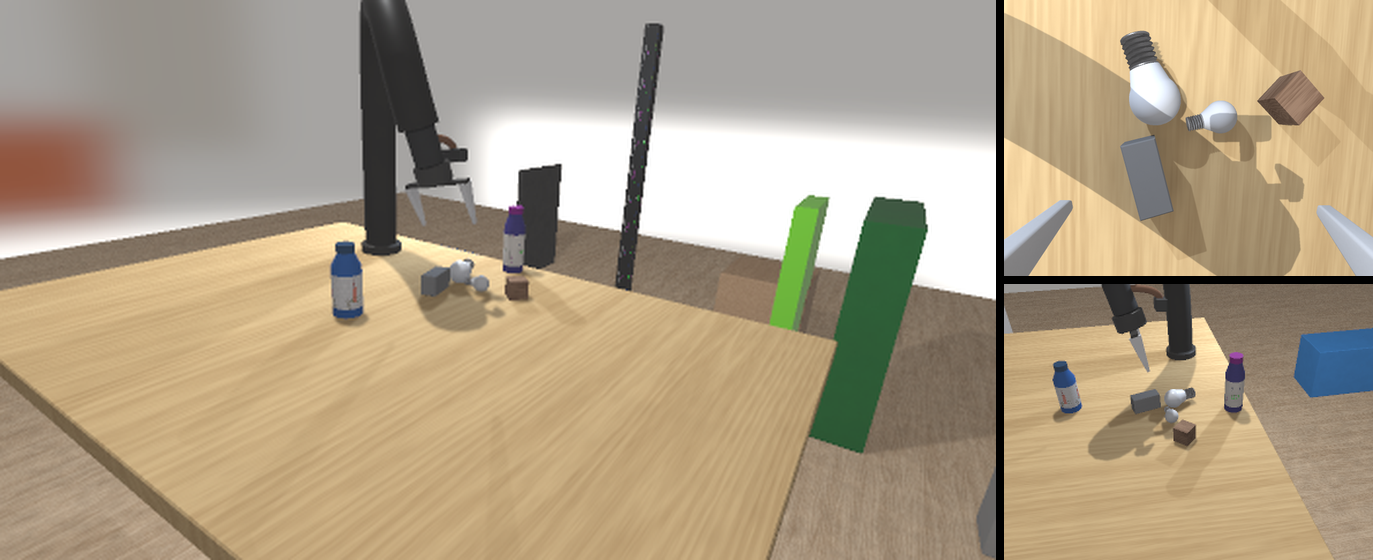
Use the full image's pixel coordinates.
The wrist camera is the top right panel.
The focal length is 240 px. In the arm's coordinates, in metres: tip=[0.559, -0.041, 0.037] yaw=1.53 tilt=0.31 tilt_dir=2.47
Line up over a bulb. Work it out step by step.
Bulb: pixel (1214, 118)
Going straight down, the gripper lands at: (1169, 159)
Offset right in the image ≈ 0.037 m
Offset up in the image ≈ 0.040 m
Image right, in the arm's axes = (cos(yaw), sin(yaw)) = (cos(1.53), sin(1.53)) = (0.041, 0.999)
Image up, in the arm's axes = (-sin(yaw), cos(yaw)) = (-0.999, 0.041)
Move = offset right × image right + offset up × image up = 0.037 × (0.041, 0.999) + 0.040 × (-0.999, 0.041) = (-0.038, 0.039) m
New position = tip + move = (0.559, -0.041) + (-0.038, 0.039) = (0.521, -0.002) m
Distance to move = √((-0.038)² + 0.039²) = 0.054 m
Lined up before the move (within 0.02 m)? 0.054 ≥ 0.02, so no
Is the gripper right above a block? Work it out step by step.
Block: pixel (1146, 177)
Going straight down, the gripper lands at: (1169, 159)
Offset right in the image ≈ -0.022 m
Offset up in the image ≈ -0.009 m
Image right, in the arm's axes = (cos(yaw), sin(yaw)) = (cos(1.53), sin(1.53)) = (0.041, 0.999)
Image up, in the arm's axes = (-sin(yaw), cos(yaw)) = (-0.999, 0.041)
Move = offset right × image right + offset up × image up = -0.022 × (0.041, 0.999) + (-0.009) × (-0.999, 0.041) = (0.008, -0.022) m
New position = tip + move = (0.559, -0.041) + (0.008, -0.022) = (0.567, -0.063) m
Distance to move = √(0.008² + (-0.022)²) = 0.023 m
Lined up (within 0.02 m)? 0.023 ≥ 0.02, so no
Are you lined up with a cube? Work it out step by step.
Cube: pixel (1290, 98)
Going straight down, the gripper lands at: (1169, 159)
Offset right in the image ≈ 0.104 m
Offset up in the image ≈ 0.057 m
Image right, in the arm's axes = (cos(yaw), sin(yaw)) = (cos(1.53), sin(1.53)) = (0.041, 0.999)
Image up, in the arm's axes = (-sin(yaw), cos(yaw)) = (-0.999, 0.041)
Move = offset right × image right + offset up × image up = 0.104 × (0.041, 0.999) + 0.057 × (-0.999, 0.041) = (-0.053, 0.106) m
New position = tip + move = (0.559, -0.041) + (-0.053, 0.106) = (0.506, 0.065) m
Distance to move = √((-0.053)² + 0.106²) = 0.119 m
Lined up (within 0.02 m)? 0.119 ≥ 0.02, so no
